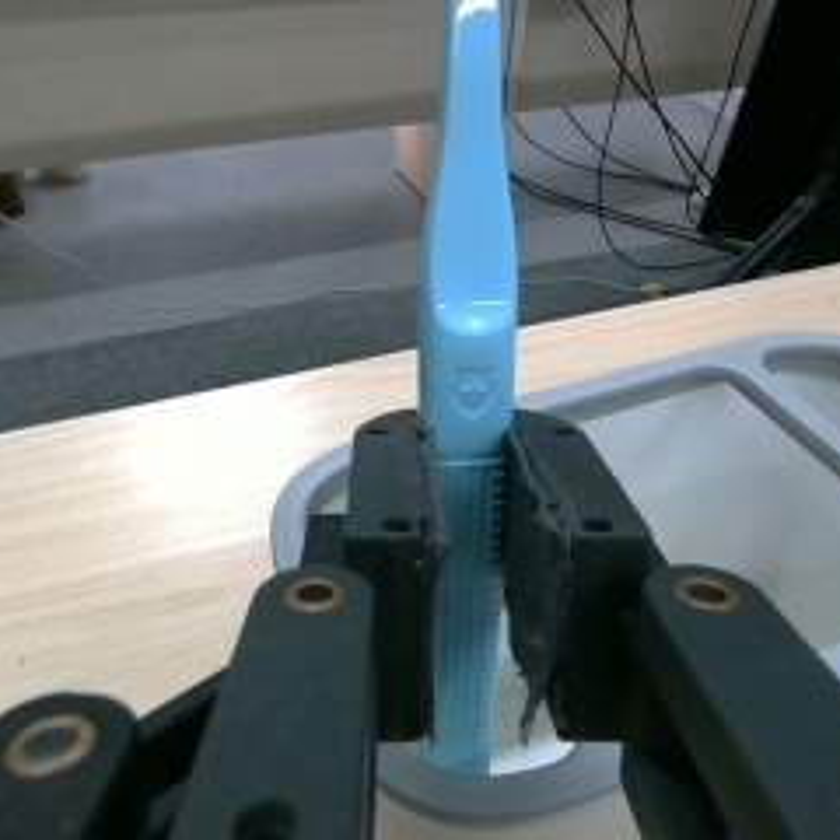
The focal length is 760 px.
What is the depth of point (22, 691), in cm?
23.0
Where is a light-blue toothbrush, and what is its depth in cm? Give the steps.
Pixel: (467, 264)
Edges: (423, 384), (514, 387)
Size in pixels = √((514 − 423)² + (387 − 384)²) = 91 px
Physical size ≈ 1.2 cm
Depth = focal length × physical size / size in pixels = 760 × 1.2 / 91 = 10.0 cm
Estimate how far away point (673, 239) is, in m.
1.774
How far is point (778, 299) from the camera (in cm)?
41.6
